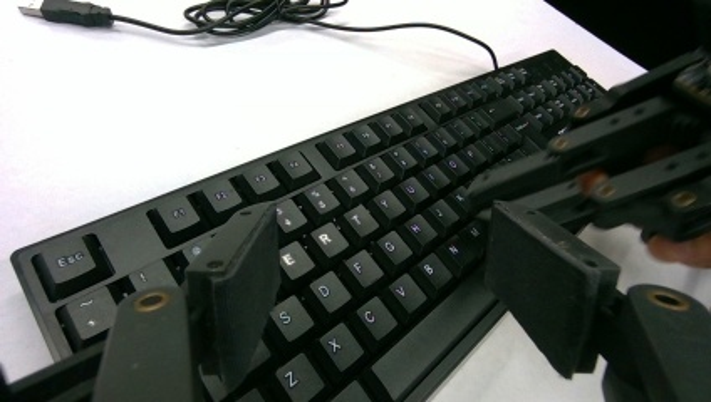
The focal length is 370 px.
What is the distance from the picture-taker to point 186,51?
0.24 m

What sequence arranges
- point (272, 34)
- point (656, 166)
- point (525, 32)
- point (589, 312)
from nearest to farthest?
1. point (589, 312)
2. point (656, 166)
3. point (272, 34)
4. point (525, 32)

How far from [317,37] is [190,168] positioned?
0.529 ft

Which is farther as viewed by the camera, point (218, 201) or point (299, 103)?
point (299, 103)

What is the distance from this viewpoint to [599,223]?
148mm

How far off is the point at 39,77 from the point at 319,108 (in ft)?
0.50

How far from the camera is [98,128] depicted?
0.603 feet

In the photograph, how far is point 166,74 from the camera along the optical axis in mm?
220

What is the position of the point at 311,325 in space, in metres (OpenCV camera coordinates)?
(-0.017, 0.047, 0.137)

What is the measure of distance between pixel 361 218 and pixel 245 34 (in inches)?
7.09

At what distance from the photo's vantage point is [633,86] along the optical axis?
172mm

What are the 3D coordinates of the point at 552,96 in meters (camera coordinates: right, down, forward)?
(0.162, -0.087, 0.299)

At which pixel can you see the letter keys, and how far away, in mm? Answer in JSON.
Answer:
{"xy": [336, 243], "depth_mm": 159}

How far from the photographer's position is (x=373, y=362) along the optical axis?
5.52 inches

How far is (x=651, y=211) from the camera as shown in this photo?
133 mm

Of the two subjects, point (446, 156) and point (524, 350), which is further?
point (446, 156)

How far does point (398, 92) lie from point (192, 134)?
0.498 ft

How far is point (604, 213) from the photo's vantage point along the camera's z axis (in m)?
0.14
